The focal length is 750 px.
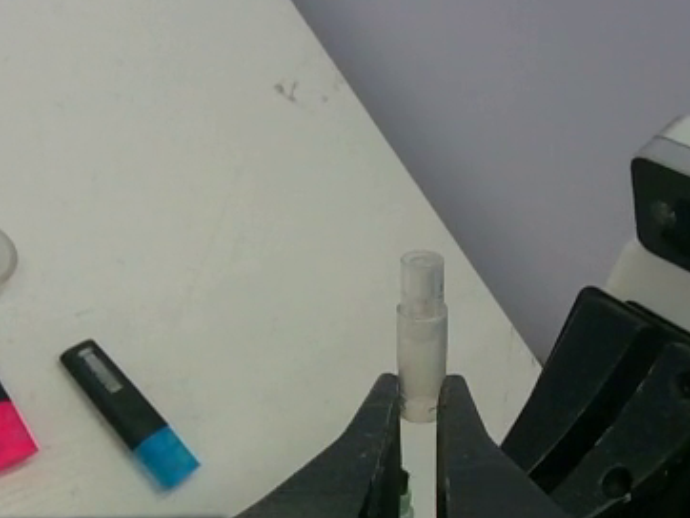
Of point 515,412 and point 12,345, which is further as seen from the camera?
point 515,412

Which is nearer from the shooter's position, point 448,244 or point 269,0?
point 448,244

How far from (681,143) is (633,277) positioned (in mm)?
47

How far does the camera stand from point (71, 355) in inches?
18.64

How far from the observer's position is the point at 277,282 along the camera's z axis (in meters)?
0.612

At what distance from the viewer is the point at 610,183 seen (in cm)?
70.1

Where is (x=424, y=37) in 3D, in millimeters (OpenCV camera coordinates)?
(87, -238, 811)

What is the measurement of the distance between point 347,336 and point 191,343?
13.7 centimetres

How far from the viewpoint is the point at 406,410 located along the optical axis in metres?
0.140

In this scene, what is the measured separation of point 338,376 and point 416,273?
458 millimetres

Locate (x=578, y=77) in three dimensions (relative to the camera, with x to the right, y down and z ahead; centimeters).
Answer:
(22.5, -17.6, 70.4)

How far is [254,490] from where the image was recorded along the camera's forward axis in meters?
0.092

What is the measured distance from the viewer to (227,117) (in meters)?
0.694

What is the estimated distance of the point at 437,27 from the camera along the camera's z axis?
2.619 ft

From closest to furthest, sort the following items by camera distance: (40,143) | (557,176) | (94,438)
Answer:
(94,438) → (40,143) → (557,176)

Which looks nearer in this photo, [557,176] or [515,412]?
[515,412]

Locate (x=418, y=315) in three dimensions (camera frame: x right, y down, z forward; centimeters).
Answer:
(1.4, 1.1, 13.8)

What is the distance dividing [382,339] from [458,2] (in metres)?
0.371

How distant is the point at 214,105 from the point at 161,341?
0.255 metres

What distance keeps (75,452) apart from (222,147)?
0.303 meters

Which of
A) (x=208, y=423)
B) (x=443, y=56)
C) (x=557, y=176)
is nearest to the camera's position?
(x=208, y=423)

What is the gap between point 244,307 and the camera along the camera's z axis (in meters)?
0.580

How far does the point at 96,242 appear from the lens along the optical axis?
0.544 metres
